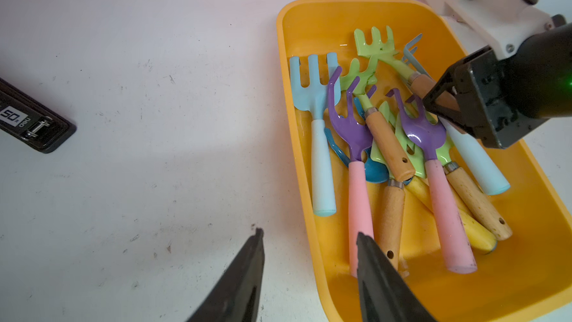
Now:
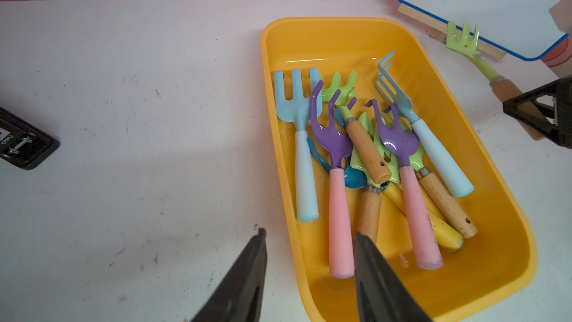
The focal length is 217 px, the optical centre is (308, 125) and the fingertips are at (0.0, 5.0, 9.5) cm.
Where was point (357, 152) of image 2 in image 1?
[377, 145]
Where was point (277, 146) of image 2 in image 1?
[293, 135]
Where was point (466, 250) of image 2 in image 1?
[499, 253]
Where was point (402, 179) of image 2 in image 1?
[428, 173]
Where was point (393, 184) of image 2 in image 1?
[418, 179]
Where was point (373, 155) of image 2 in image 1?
[393, 149]
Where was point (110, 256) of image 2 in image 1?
[124, 243]
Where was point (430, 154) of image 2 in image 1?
[459, 147]
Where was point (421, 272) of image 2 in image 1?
[451, 275]
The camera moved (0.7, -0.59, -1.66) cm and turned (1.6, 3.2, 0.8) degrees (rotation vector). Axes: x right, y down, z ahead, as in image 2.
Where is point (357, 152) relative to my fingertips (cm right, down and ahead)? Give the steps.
Match in image 1: (377, 145)
Lens distortion: small
Corrected for the turn = (377, 145) rotated by (-1.6, -3.2, -0.8) degrees = (364, 150)
Disparity in x = 364 - 357 = 7 px, too small to triangulate
Depth ≈ 28.3 cm
Right of the camera ≈ 6.5 cm
Down from the camera ≈ 3.3 cm
Offset = (right, down, depth) - fingertips = (6.5, 3.3, 28.3) - (0.0, 5.0, 9.5) = (6.5, -1.7, 18.8) cm
Would closing now pinch that exact spot? no
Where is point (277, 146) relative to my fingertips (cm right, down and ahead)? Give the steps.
Match in image 1: (293, 135)
Lens distortion: small
Corrected for the turn = (293, 135) rotated by (-1.6, -3.2, -0.8) degrees = (281, 141)
Disparity in y = 141 - 146 = -5 px, too small to triangulate
Depth ≈ 21.8 cm
Right of the camera = (x - centre x) · depth / focal length = (277 - 308) · 21.8 / 217 = -3.1 cm
Down from the camera = (y - centre y) · depth / focal length = (146 - 125) · 21.8 / 217 = 2.1 cm
Offset = (right, down, depth) - fingertips = (-3.1, 2.1, 21.8) - (0.0, 5.0, 9.5) = (-3.1, -2.9, 12.3) cm
Would closing now pinch that exact spot? no
